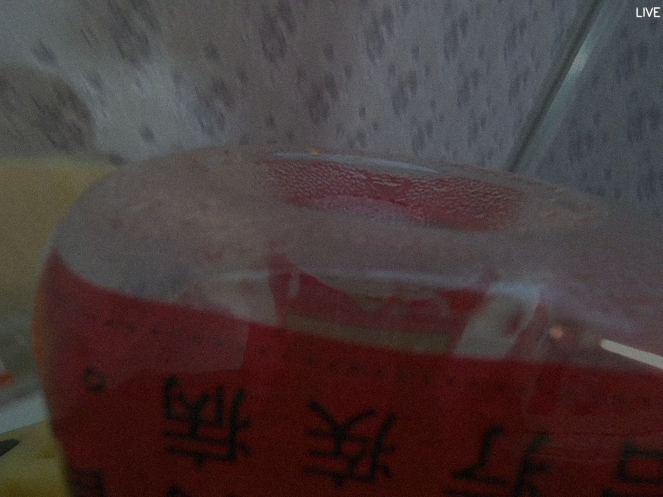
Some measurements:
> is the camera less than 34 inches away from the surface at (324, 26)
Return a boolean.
true
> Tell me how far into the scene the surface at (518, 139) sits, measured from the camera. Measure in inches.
27.1 inches or so.
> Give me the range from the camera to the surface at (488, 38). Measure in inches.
That's 19.7 inches.
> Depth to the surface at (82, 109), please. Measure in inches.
12.0 inches or so.
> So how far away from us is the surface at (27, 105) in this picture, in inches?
That's 11.1 inches.
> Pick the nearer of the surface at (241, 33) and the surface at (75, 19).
That would be the surface at (75, 19).
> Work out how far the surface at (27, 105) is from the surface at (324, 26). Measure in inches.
The distance is about 9.8 inches.
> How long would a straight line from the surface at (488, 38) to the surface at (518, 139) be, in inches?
They're about 9.3 inches apart.
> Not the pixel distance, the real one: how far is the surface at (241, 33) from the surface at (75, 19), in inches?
It's about 4.7 inches.
